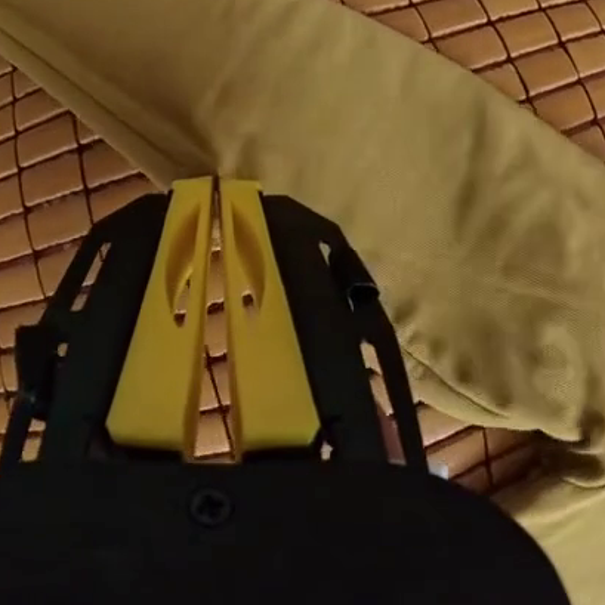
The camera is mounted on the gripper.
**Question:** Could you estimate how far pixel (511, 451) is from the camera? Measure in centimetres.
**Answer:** Approx. 21.3cm

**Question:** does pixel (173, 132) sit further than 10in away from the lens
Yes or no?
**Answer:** No

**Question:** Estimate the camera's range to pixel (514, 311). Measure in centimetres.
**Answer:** Approx. 19.7cm

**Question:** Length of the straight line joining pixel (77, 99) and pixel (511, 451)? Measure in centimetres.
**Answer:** Approx. 30.1cm

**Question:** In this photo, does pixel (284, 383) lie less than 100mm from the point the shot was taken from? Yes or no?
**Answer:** Yes

